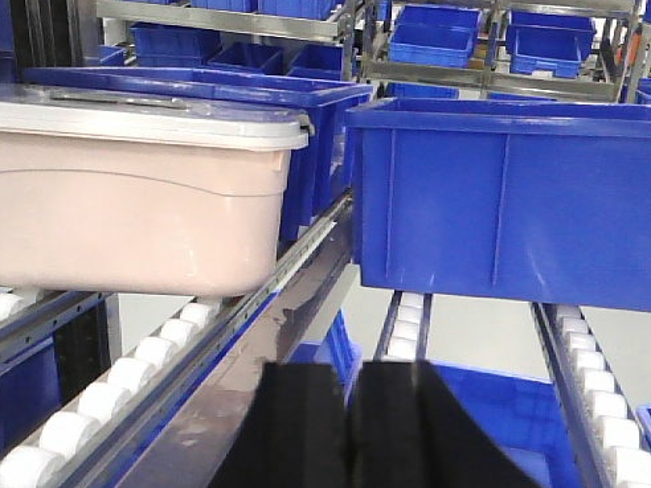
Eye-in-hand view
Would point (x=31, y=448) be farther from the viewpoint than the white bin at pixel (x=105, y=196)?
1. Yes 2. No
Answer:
2. No
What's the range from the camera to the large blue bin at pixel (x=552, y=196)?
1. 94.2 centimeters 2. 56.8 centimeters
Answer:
2. 56.8 centimeters
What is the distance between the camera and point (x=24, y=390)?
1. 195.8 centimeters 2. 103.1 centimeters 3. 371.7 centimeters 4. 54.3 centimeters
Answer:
2. 103.1 centimeters
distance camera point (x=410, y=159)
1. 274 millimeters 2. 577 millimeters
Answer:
2. 577 millimeters
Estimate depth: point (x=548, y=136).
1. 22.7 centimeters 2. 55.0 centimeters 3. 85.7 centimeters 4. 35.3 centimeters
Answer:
2. 55.0 centimeters
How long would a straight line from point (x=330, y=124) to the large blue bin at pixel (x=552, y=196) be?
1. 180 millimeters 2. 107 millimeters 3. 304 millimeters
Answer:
3. 304 millimeters
